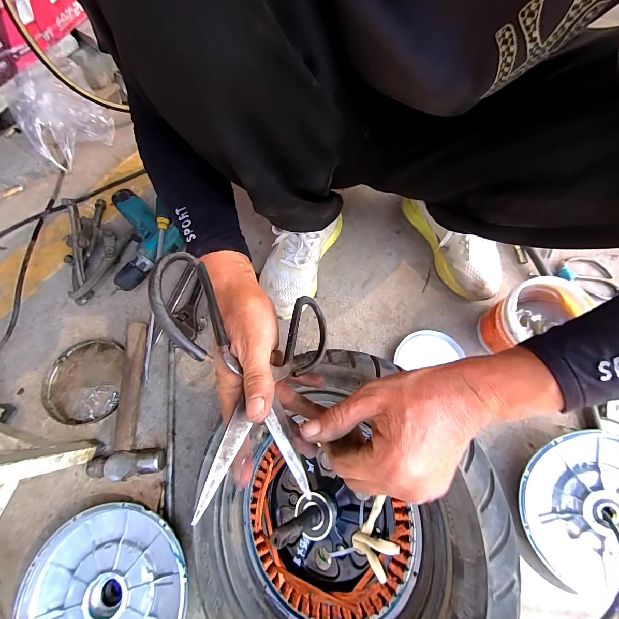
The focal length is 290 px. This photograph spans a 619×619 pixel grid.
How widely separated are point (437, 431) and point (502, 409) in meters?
0.048

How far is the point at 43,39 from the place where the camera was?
0.643 m

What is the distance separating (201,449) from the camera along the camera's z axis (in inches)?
19.03

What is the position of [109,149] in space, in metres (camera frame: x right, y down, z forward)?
(-0.482, -0.385, 0.699)

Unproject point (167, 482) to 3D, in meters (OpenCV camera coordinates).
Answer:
(-0.223, 0.272, 0.456)

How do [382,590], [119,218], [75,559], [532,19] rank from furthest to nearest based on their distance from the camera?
[119,218] > [75,559] > [382,590] > [532,19]

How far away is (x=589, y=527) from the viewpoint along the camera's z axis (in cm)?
41.6

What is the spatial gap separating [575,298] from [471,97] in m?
0.385

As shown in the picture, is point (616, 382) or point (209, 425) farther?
point (209, 425)

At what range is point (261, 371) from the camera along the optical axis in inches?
8.80

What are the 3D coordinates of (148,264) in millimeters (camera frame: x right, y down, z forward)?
(-306, -86, 551)

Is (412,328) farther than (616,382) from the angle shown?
Yes

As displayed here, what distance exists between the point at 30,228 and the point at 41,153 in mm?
183

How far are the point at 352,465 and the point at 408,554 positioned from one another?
0.184m

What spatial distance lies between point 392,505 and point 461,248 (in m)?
0.417

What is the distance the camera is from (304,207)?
0.327 meters

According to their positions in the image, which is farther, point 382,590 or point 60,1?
point 60,1

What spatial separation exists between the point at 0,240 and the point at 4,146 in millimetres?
260

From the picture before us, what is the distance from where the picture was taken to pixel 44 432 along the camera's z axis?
494 millimetres

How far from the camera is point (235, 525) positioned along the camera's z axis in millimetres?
378

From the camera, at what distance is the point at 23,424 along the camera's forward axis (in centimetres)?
49.3

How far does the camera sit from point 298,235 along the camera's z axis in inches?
19.35

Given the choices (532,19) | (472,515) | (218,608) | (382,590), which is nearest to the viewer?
(532,19)
